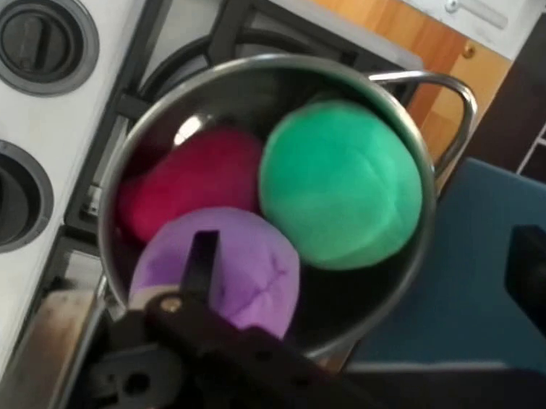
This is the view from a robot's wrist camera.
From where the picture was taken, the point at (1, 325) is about 0.256 meters away.
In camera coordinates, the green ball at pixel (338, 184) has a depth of 0.173 meters.
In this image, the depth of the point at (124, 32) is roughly 0.225 meters.
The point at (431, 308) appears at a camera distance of 0.223 meters.
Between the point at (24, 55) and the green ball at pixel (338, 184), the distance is 0.141 meters.
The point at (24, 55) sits 0.217 meters from the camera.
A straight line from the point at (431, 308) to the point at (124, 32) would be 0.175 meters long.
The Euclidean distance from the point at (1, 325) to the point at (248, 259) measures 0.161 meters.
